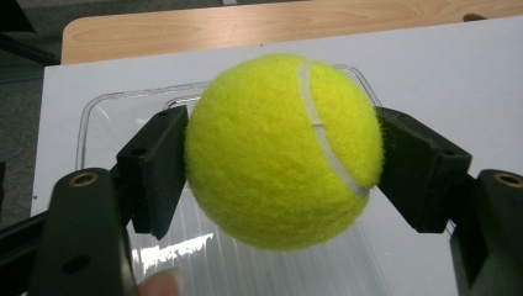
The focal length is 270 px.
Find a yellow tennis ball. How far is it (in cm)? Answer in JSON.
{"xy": [284, 151], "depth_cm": 6.1}
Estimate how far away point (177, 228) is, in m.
0.177
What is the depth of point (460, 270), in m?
0.069
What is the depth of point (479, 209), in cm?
6.7
